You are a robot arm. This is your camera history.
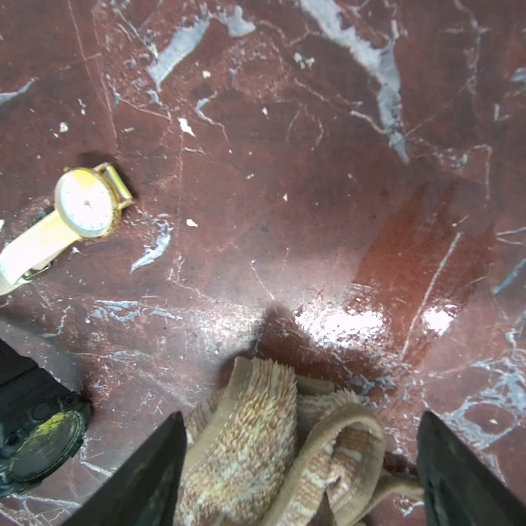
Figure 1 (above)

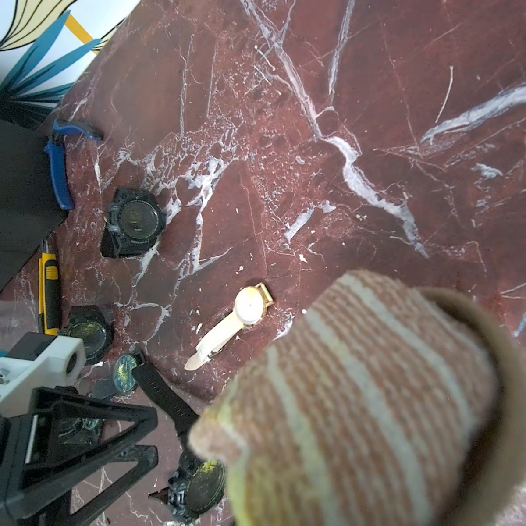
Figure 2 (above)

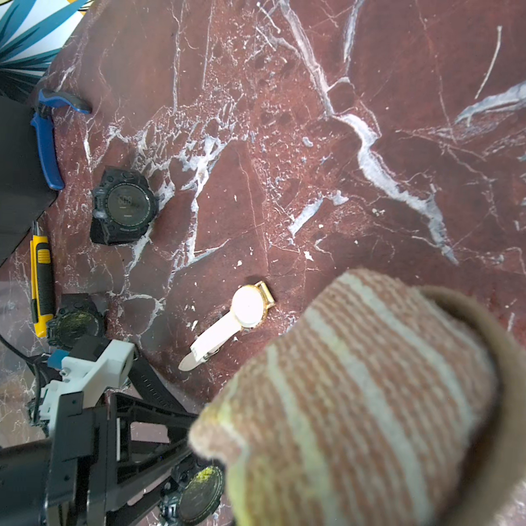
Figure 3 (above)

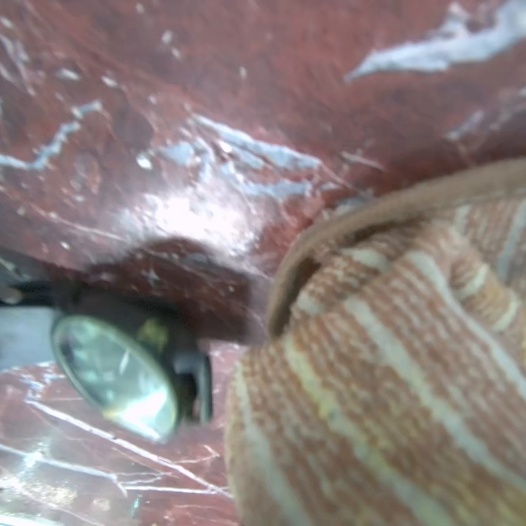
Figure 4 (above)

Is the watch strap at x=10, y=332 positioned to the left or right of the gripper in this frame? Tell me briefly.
For the watch strap at x=10, y=332, it's left.
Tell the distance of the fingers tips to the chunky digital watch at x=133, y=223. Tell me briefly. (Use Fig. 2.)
11.4 inches from the fingertips.
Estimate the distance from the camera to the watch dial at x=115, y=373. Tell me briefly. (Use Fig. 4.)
That's 3.2 inches.
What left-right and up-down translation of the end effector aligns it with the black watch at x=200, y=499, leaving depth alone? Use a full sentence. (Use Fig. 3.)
Move the gripper 3.1 inches to the left and 6.8 inches down.
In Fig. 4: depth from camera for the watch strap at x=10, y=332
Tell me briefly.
The depth is 3.2 inches.
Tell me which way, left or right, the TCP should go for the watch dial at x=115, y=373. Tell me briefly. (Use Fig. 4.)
Going by the photo, left.
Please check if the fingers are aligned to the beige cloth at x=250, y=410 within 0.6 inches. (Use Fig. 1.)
No
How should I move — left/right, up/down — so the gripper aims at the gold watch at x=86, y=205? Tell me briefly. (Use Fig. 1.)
Shift it 4.0 inches to the left and 1.8 inches up.
